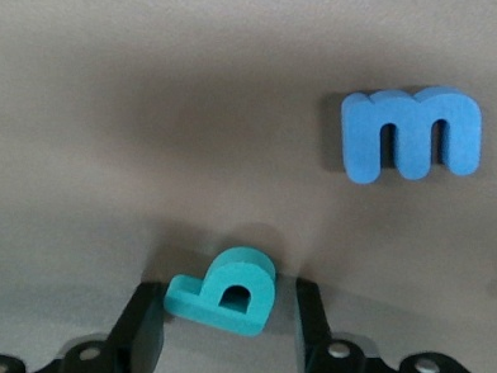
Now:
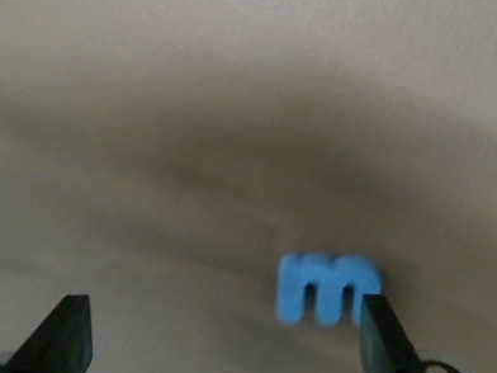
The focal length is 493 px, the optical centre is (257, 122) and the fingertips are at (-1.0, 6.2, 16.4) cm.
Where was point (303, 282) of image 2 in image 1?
[377, 125]
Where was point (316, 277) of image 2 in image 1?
[394, 116]
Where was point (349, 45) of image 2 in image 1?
out of view
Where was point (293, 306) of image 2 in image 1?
[369, 159]
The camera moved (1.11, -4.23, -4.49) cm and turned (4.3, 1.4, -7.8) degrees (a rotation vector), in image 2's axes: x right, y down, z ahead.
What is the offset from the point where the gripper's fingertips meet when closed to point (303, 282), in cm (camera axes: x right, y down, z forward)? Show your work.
Same point in image 1: (377, 125)
Lens distortion: small
Without the rotation = (377, 125) rotated by (-4.3, -1.4, 7.8) degrees = (361, 177)
Disparity in y = 177 − 282 = -105 px
Pixels from centre = 177 − 122 = 55 px
Depth = (focal length × move down − pixels from centre × move ahead) / disparity = (493 × (-4.23) − 55 × (-4.49)) / (-105) = (-2085.39 − (-246.95)) / (-105) = -1838.44 / (-105) = 17.5 cm
Right of the camera = (x − centre x) × depth / focal length = (303 − 257) × 17.5 / 493 = 1.6 cm
Down from the camera = (y − centre y) × depth / focal length = (282 − 122) × 17.5 / 493 = 5.7 cm
From the fingertips = (right, down, depth) − fingertips = (1.6, 5.7, 17.5) − (-1.0, 6.2, 16.4) = (2.6, -0.5, 1.1) cm
Between the fingers? maybe
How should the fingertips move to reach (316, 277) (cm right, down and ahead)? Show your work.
Same point in image 1: (394, 116)
Lens distortion: small
Without the rotation = (394, 116) rotated by (-4.3, -1.4, 7.8) degrees = (379, 171)
Disparity in y = 171 − 277 = -106 px
Pixels from centre = 171 − 122 = 49 px
Depth = (focal length × move down − pixels from centre × move ahead) / disparity = (493 × (-4.23) − 49 × (-4.49)) / (-106) = (-2085.39 − (-220.01)) / (-106) = -1865.38 / (-106) = 17.6 cm
Right of the camera = (x − centre x) × depth / focal length = (316 − 257) × 17.6 / 493 = 2.1 cm
Down from the camera = (y − centre y) × depth / focal length = (277 − 122) × 17.6 / 493 = 5.5 cm
From the fingertips = (right, down, depth) − fingertips = (2.1, 5.5, 17.6) − (-1.0, 6.2, 16.4) = (3.1, -0.7, 1.2) cm
Between the fingers? maybe
